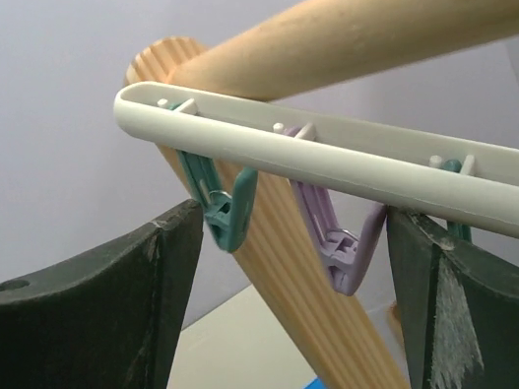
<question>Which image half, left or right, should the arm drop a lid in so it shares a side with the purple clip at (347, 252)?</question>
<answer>right</answer>
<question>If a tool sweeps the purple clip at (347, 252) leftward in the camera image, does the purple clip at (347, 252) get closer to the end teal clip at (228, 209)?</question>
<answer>yes</answer>
